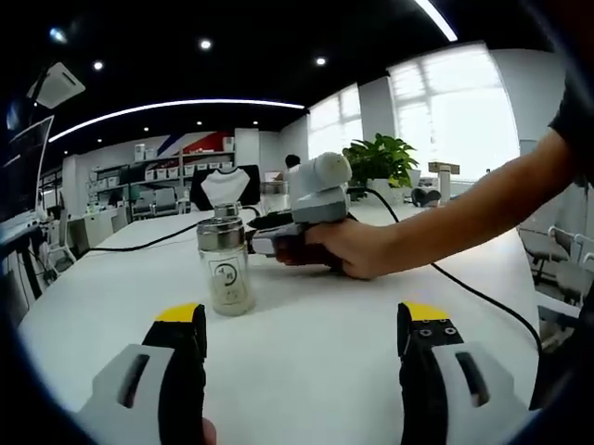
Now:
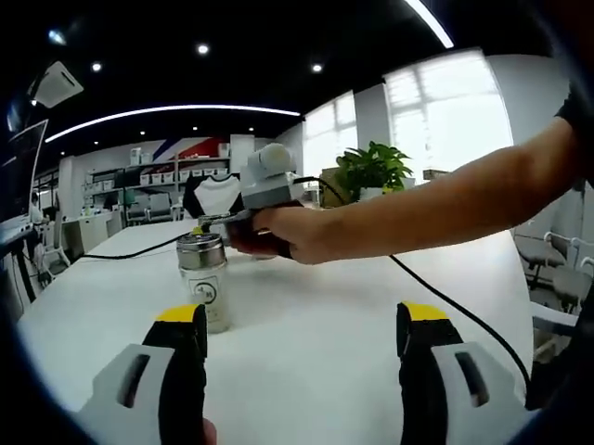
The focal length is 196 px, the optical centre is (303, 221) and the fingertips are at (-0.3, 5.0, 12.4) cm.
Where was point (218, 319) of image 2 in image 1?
[238, 301]
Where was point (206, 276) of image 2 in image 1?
[227, 257]
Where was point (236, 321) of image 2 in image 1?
[255, 304]
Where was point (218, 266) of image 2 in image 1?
[238, 248]
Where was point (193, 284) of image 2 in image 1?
[214, 265]
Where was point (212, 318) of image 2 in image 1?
[231, 300]
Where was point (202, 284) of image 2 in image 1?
[223, 265]
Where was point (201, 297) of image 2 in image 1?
[222, 278]
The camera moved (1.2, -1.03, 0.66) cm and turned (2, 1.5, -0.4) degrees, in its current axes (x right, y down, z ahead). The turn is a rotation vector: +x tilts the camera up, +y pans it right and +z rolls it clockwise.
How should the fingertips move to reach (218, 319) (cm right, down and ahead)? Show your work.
Same point in image 1: (238, 301)
Lens distortion: too large to triangulate
Depth by eye ~ 14.8 cm
Right of the camera ~ -7.6 cm
Down from the camera ~ 8.8 cm
Offset = (right, down, depth) - fingertips = (-7.6, 8.8, 14.8) - (-0.3, 5.0, 12.4) = (-7.3, 3.8, 2.4) cm
Between the fingers? no
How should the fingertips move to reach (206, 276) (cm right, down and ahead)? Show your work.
Same point in image 1: (227, 257)
Lens distortion: too large to triangulate
Depth by eye ~ 14.1 cm
Right of the camera ~ -7.9 cm
Down from the camera ~ 4.5 cm
Offset = (right, down, depth) - fingertips = (-7.9, 4.5, 14.1) - (-0.3, 5.0, 12.4) = (-7.6, -0.5, 1.7) cm
Between the fingers? no
